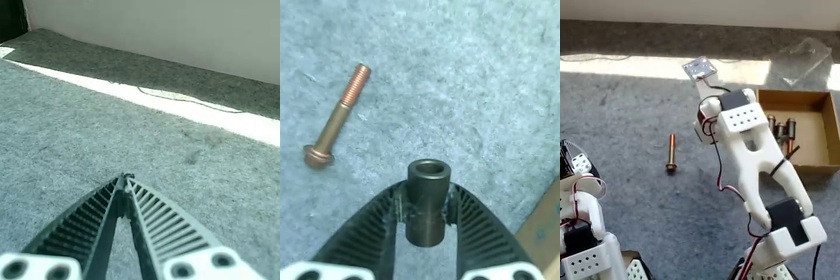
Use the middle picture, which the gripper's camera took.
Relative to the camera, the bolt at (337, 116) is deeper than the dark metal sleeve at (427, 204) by 0.063 m.
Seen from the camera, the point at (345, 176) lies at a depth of 0.195 m.
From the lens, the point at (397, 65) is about 0.176 m away.
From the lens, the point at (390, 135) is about 0.187 m away.
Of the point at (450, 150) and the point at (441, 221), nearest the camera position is the point at (441, 221).
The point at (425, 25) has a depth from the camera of 0.170 m.
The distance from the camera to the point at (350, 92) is 0.174 m.
